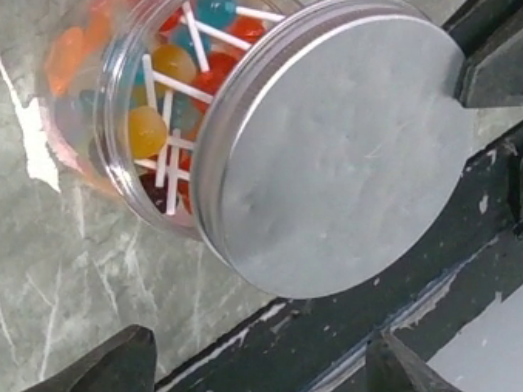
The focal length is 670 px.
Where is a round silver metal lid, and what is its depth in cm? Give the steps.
Pixel: (338, 125)
Opposite edges: (234, 269), (431, 24)
Apparent span = sqrt((431 - 234)^2 + (269 - 24)^2) = 314 px
Real span: about 7.6 cm
Depth = focal length * real span / apparent span = 670 * 7.6 / 314 = 16.2 cm
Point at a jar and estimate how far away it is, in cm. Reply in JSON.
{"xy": [256, 114], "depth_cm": 14.7}
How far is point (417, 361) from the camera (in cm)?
11.9
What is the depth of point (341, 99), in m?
0.157
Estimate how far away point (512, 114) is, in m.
0.417
